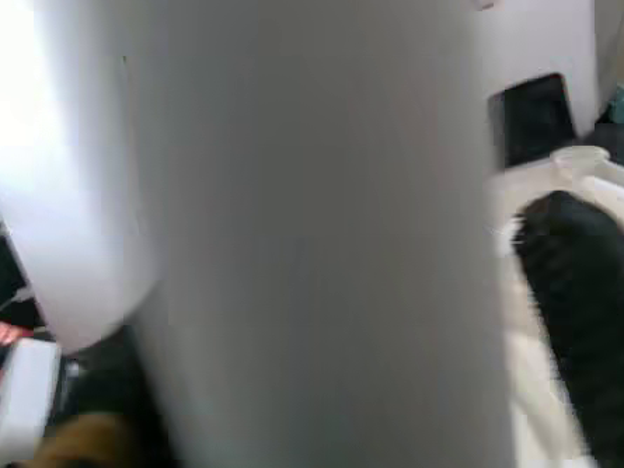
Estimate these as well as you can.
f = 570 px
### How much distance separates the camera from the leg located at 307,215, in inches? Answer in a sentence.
In camera coordinates, the leg located at 307,215 has a depth of 2.3 inches.

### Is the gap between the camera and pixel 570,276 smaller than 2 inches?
no

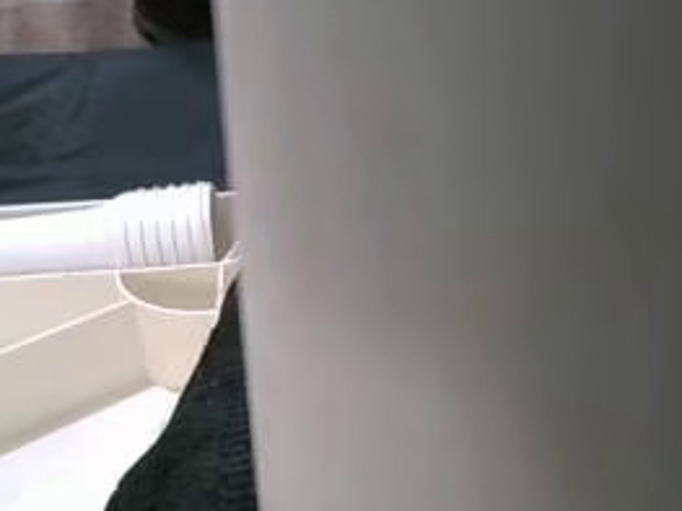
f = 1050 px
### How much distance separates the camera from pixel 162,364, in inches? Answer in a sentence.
In camera coordinates, pixel 162,364 has a depth of 13.0 inches.

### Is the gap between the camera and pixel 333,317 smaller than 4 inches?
yes

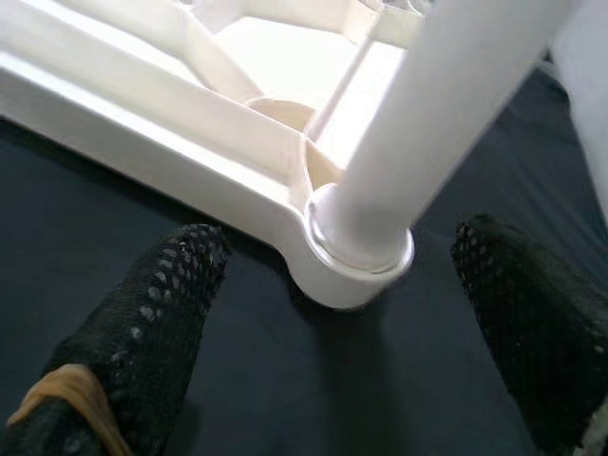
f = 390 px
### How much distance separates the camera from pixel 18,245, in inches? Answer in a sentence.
In camera coordinates, pixel 18,245 has a depth of 6.0 inches.

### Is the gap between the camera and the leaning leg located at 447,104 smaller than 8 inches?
yes

